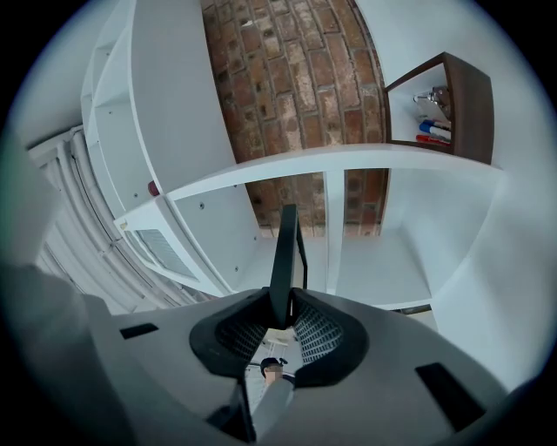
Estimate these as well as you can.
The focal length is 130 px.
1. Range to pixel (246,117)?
Approx. 341 mm.
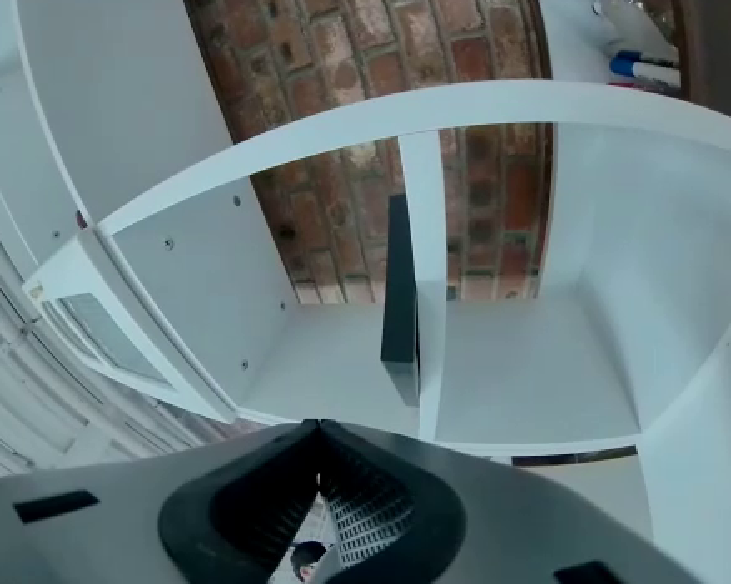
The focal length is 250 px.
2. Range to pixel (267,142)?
Approx. 91 mm.
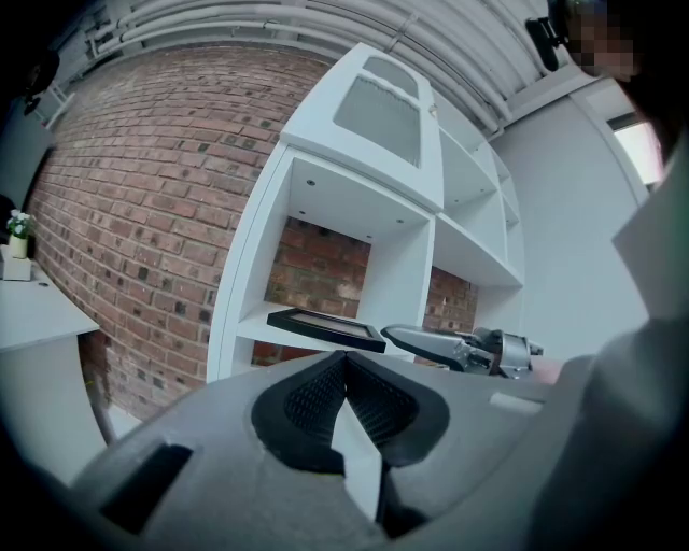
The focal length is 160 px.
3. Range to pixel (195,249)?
Approx. 379 mm.
